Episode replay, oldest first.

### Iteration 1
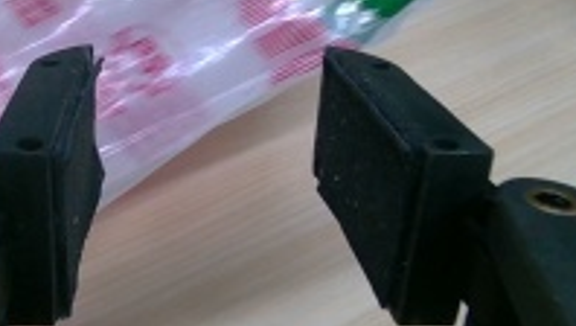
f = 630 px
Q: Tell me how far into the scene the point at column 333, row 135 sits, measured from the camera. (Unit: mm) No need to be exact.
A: around 108 millimetres
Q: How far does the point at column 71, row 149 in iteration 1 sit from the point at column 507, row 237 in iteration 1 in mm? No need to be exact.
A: around 53 millimetres
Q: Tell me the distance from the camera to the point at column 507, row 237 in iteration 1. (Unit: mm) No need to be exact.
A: around 75 millimetres

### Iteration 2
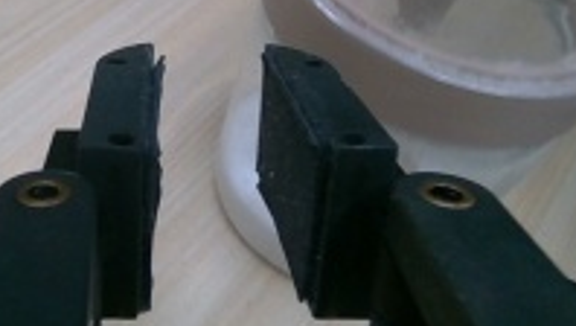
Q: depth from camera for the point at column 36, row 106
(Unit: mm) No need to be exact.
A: around 206 millimetres
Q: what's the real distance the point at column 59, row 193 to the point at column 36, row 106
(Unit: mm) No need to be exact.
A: around 148 millimetres
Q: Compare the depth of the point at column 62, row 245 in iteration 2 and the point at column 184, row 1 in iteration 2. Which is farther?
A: the point at column 184, row 1 in iteration 2
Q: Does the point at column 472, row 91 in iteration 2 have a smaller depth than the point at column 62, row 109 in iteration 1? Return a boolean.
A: false

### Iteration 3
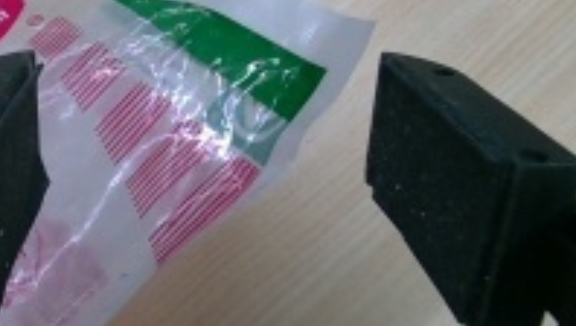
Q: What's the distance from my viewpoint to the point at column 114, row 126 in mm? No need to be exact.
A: around 128 millimetres
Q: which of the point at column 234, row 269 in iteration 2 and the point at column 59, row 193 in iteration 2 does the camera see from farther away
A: the point at column 234, row 269 in iteration 2
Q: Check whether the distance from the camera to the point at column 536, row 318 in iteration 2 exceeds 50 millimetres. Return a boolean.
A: true
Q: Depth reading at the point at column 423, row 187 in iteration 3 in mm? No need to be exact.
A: around 95 millimetres
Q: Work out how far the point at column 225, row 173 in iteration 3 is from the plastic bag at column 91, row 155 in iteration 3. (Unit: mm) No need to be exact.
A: around 29 millimetres
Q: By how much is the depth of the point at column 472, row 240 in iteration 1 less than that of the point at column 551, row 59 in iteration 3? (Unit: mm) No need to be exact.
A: 121 millimetres
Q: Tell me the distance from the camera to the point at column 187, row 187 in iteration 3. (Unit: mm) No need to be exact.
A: around 122 millimetres
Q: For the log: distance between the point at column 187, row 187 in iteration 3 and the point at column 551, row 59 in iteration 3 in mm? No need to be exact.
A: around 132 millimetres
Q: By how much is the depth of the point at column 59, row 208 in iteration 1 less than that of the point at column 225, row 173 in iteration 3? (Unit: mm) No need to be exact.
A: 45 millimetres
